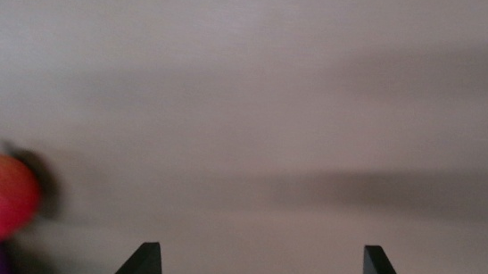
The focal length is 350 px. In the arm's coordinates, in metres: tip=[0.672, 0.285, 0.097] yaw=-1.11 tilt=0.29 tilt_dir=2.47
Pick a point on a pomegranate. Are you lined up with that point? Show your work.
Pomegranate: pixel (15, 197)
Spot straight below the gripper: (305, 179)
Gap right in the image ≈ -0.247 m
Gap up in the image ≈ -0.029 m
Image right, in the arm's axes = (cos(yaw), sin(yaw)) = (cos(-1.11), sin(-1.11)) = (0.445, -0.896)
Image up, in the arm's axes = (-sin(yaw), cos(yaw)) = (0.896, 0.445)
Move = gap right · image right + gap up · image up = -0.247 · (0.445, -0.896) + (-0.029) · (0.896, 0.445) = (-0.136, 0.208) m
Goal = tip + move = (0.672, 0.285) + (-0.136, 0.208) = (0.536, 0.493) m
Length of the move = √((-0.136)² + 0.208²) = 0.249 m
Lined up (within 0.02 m)? 0.249 ≥ 0.02, so no
